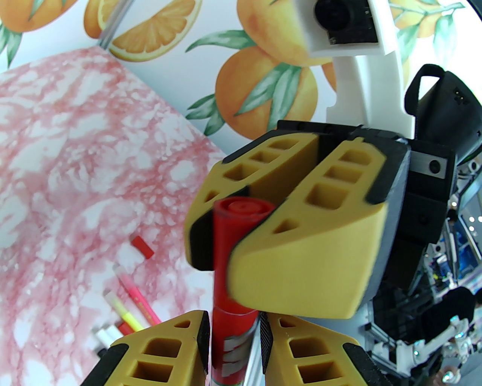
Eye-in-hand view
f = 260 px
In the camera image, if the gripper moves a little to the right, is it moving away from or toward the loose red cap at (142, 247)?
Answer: Away from.
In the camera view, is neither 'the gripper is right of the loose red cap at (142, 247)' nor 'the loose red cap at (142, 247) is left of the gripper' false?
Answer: Yes.
